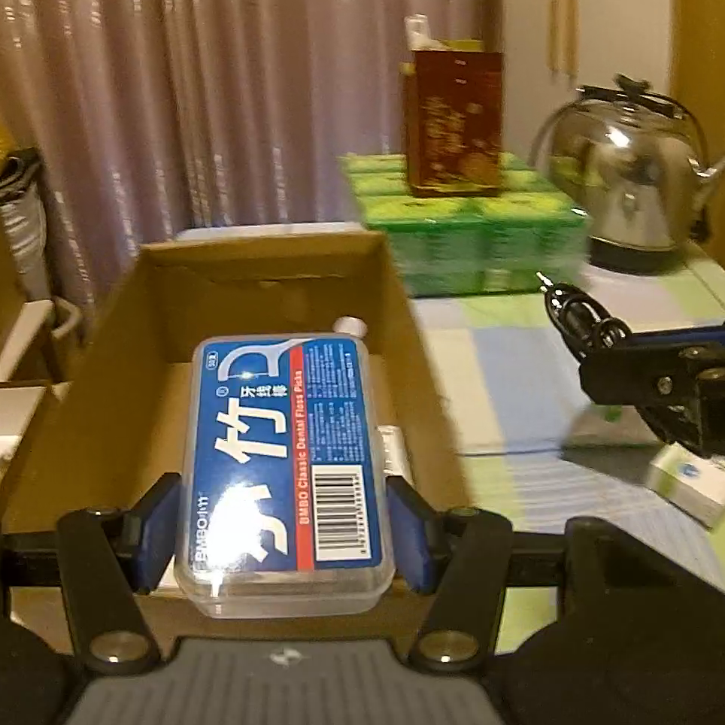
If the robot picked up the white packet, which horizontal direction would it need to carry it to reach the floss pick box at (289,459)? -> Left
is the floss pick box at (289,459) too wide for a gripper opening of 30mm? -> Yes
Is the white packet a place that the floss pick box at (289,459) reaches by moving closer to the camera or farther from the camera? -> Farther
